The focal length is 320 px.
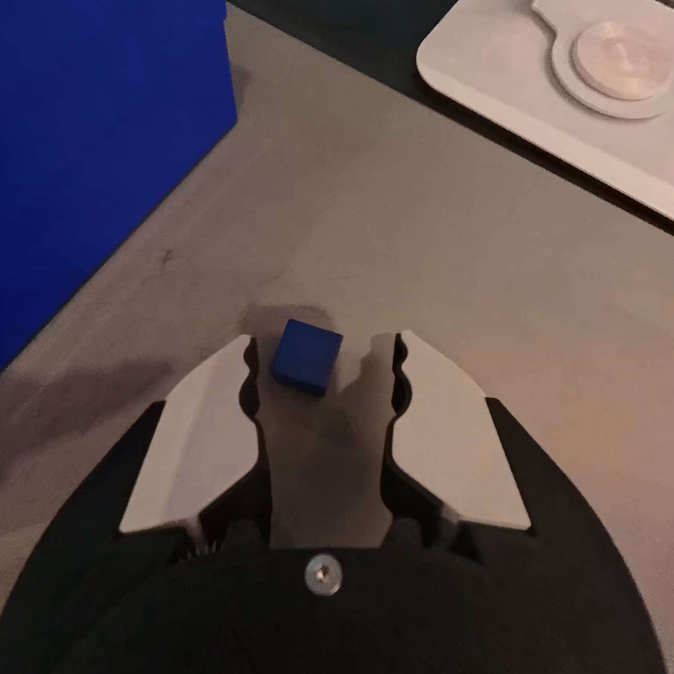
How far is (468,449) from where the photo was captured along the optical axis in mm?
76

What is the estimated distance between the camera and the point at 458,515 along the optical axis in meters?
0.061

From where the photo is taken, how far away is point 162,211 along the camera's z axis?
0.177 meters

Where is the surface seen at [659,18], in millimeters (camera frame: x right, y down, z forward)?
(222, -219, 238)

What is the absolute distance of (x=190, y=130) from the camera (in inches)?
6.53

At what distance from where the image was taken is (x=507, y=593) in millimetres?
47

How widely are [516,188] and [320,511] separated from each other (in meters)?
0.209

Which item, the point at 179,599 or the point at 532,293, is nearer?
the point at 179,599

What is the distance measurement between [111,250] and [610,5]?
36.5 centimetres

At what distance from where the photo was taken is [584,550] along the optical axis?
2.22 inches

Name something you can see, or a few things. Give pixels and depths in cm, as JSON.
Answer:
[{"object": "grey mat", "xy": [359, 240], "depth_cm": 18.0}, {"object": "small blue cube", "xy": [306, 356], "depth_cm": 13.4}]

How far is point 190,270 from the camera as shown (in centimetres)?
16.8

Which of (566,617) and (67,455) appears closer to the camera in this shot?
(566,617)

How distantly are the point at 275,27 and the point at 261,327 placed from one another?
0.697 ft

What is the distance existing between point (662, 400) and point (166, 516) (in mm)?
223

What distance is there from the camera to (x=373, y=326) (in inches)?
6.54

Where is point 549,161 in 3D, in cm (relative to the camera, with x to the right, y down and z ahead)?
(13.1, -10.8, 20.7)

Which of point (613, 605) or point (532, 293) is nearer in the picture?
point (613, 605)
